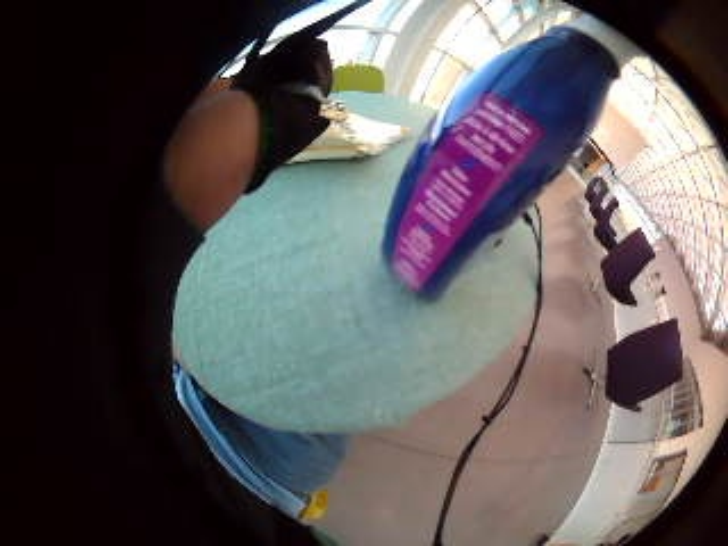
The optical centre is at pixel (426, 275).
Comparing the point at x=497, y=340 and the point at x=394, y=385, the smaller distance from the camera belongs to the point at x=394, y=385.
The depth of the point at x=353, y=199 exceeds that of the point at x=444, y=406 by six centimetres.
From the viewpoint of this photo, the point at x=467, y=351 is eighteen centimetres away.
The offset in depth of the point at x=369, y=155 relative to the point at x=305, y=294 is eleven centimetres.
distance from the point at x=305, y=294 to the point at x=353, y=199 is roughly thirteen centimetres
